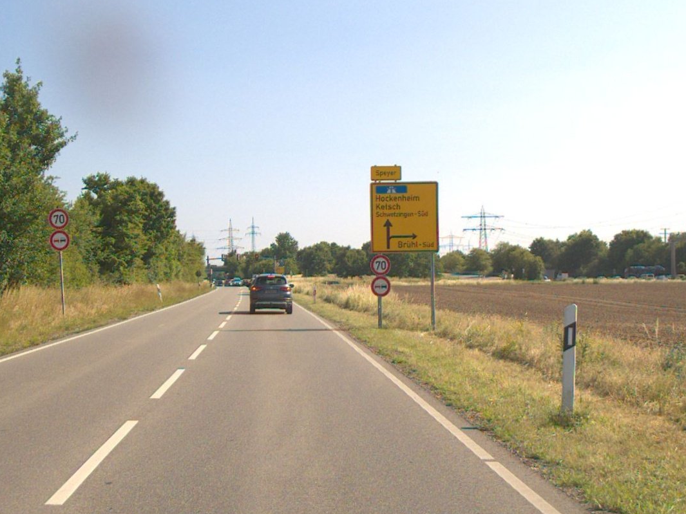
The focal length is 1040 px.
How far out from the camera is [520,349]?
772 inches

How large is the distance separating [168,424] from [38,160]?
26249 millimetres

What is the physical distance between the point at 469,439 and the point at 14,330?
17744 mm

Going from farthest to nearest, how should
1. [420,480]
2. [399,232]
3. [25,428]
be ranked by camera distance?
[399,232]
[25,428]
[420,480]

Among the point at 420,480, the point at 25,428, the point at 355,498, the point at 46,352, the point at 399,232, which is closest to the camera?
the point at 355,498

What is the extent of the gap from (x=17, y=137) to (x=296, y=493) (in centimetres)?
2903

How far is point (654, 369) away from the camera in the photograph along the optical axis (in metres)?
15.2

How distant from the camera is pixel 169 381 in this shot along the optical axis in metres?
14.8

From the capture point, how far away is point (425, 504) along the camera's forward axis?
7.06 metres

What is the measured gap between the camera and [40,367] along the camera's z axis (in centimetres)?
1699

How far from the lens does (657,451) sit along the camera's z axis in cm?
919

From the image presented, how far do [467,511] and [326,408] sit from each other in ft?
17.9

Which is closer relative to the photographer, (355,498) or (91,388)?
(355,498)

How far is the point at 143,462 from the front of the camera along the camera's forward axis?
833 centimetres

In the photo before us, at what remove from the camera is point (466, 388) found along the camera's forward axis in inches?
558

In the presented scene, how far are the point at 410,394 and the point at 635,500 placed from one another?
20.8 feet

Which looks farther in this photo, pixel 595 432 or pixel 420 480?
pixel 595 432

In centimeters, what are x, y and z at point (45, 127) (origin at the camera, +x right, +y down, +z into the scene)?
(-1048, -435, 3627)

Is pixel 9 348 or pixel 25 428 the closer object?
pixel 25 428

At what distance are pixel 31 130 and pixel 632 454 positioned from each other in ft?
95.0

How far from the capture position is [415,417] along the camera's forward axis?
36.6 ft

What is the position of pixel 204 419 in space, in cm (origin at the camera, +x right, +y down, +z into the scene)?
(-147, 165, 1096)

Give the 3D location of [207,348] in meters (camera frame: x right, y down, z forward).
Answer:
(-2.83, 1.82, 21.57)
